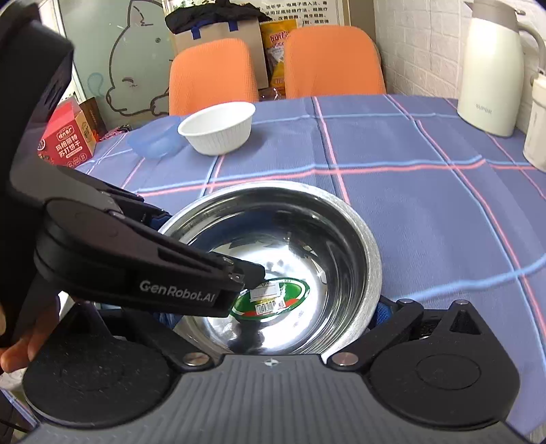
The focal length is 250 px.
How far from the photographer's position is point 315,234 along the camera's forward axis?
155mm

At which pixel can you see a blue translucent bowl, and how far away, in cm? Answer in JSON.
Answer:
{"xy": [153, 140], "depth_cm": 34.6}

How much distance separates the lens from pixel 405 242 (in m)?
0.194

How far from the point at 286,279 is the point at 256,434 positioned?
0.399ft

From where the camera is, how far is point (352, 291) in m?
0.120

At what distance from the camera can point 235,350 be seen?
131mm

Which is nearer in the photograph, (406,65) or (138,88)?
(406,65)

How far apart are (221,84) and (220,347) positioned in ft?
2.955

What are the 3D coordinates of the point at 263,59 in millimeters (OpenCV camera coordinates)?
(-39, -750, 999)

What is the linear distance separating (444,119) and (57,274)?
0.515 meters

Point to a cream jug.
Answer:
(491, 75)

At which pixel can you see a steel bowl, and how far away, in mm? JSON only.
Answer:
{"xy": [290, 239], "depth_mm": 165}

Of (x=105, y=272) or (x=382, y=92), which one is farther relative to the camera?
(x=382, y=92)

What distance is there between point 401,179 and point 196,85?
2.826ft

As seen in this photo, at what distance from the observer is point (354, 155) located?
0.968 feet

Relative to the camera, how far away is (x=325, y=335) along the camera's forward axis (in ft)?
0.383

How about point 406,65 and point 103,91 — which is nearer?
point 406,65

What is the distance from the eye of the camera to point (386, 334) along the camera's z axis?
66 mm

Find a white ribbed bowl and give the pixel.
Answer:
(218, 126)

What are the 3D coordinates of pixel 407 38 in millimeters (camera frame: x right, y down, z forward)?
(520, -711, 687)

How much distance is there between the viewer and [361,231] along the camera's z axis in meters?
0.129
